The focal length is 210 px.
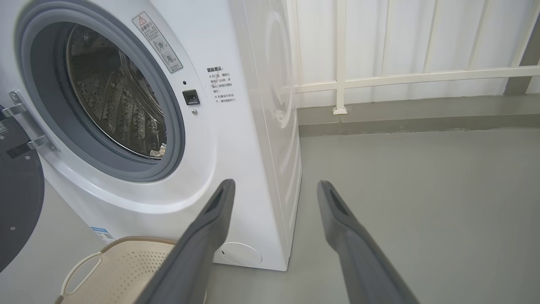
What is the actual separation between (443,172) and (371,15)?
0.714 meters

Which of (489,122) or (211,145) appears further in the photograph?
(489,122)

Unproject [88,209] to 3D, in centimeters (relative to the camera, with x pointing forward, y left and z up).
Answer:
(53.9, 48.9, -15.5)

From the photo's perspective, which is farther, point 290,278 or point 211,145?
point 290,278

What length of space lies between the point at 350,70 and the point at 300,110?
336 mm

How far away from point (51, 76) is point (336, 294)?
0.761 meters

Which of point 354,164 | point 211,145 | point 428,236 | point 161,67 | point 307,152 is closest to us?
point 161,67

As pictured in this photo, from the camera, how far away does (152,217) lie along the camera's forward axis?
0.491 m

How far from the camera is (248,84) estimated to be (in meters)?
0.276

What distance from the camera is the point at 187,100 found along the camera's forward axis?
32.0cm

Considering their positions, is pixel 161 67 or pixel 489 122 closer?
pixel 161 67

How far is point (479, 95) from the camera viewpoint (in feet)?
3.315

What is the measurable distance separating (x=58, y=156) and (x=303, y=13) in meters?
1.013

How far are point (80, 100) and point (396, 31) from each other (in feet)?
3.876

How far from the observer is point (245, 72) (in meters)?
0.269

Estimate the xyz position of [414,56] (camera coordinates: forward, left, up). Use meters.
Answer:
(0.945, -0.673, 0.445)

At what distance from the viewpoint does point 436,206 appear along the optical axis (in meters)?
0.604

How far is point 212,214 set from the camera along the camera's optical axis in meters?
0.079

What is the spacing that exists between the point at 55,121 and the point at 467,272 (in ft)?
3.125

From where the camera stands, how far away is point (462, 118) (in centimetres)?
88.3

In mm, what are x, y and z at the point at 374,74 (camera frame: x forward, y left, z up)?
(1013, -516, 383)

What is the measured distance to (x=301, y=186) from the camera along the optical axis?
0.789 metres

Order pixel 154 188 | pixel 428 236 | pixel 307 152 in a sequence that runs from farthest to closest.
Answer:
pixel 307 152 → pixel 428 236 → pixel 154 188
